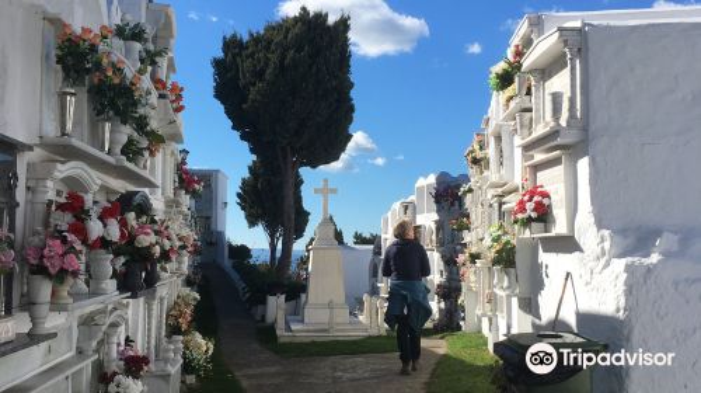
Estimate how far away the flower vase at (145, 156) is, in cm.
684.2
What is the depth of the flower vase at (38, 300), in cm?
376.8
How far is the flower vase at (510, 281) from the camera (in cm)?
952.0
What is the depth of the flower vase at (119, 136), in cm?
582.4
